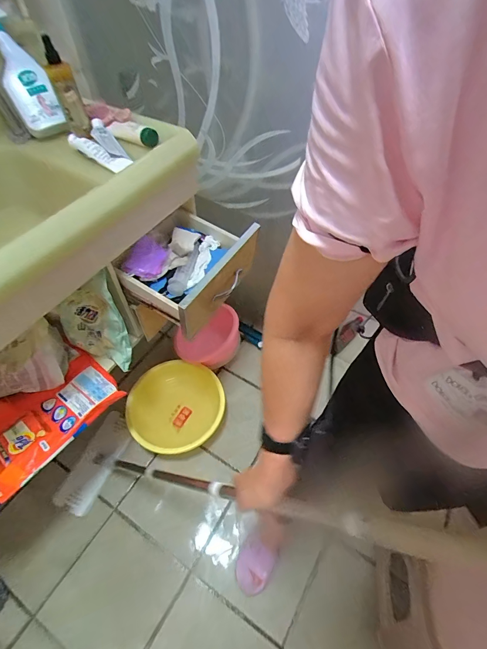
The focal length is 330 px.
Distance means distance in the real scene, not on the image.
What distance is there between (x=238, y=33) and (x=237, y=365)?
100.3cm

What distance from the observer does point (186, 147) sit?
714 mm

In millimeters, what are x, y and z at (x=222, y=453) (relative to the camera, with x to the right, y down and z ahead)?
(-70, 436, 1107)

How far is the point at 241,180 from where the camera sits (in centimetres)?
91.4

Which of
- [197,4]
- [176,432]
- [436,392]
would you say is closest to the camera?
[436,392]

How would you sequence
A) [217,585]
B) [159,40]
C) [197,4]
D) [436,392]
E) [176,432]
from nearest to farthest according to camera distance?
[436,392] < [197,4] < [159,40] < [217,585] < [176,432]

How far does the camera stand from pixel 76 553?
923 millimetres

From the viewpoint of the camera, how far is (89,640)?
0.82 metres

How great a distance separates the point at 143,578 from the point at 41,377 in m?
0.62

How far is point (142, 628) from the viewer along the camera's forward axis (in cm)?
85.0

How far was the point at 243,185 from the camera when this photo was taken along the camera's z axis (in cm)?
91.6

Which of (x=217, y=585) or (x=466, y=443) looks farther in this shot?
(x=217, y=585)

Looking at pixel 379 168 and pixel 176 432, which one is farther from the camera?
pixel 176 432

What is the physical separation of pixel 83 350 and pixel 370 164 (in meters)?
0.91

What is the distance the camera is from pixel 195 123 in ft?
3.21

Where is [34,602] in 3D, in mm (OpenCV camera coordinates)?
(-541, 722, 849)

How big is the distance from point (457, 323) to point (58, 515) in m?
1.17

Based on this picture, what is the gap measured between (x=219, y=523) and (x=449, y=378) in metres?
0.88

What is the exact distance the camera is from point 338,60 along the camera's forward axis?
0.16 meters

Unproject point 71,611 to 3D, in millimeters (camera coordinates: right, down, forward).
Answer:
(-446, 742, 847)

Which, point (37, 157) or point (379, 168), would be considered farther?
point (37, 157)

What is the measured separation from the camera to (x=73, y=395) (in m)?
0.82

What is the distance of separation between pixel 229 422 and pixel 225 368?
223 millimetres
